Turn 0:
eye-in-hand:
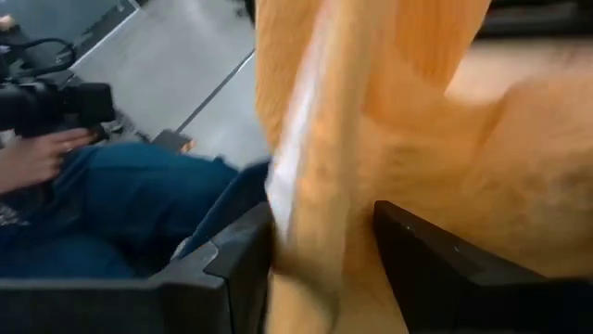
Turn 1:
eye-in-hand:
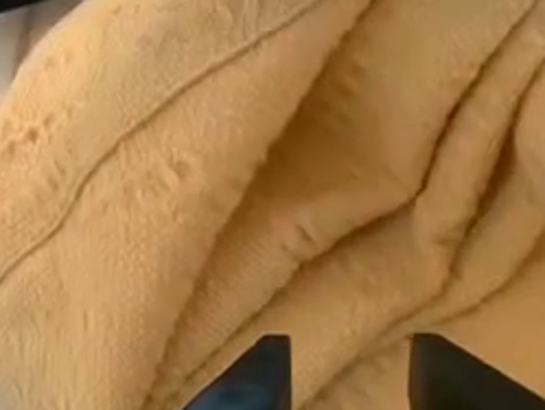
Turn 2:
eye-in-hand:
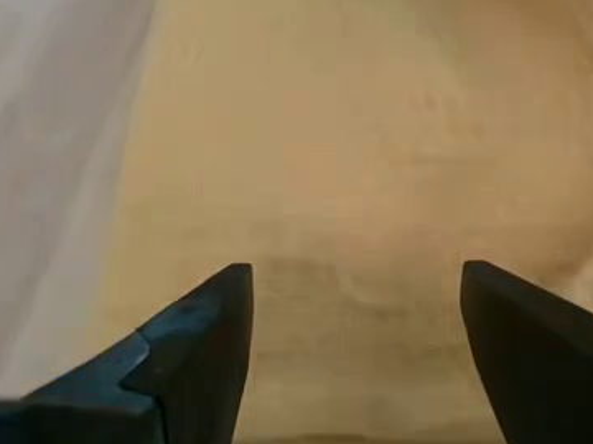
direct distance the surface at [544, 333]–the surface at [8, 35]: 203 mm.
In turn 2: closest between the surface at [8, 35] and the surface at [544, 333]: The surface at [544, 333].
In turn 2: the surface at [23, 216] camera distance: 173 mm.
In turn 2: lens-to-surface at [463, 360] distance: 152 mm.
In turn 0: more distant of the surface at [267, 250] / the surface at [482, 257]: The surface at [267, 250].
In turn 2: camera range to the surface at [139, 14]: 201 mm.
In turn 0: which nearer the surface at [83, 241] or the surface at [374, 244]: The surface at [374, 244].
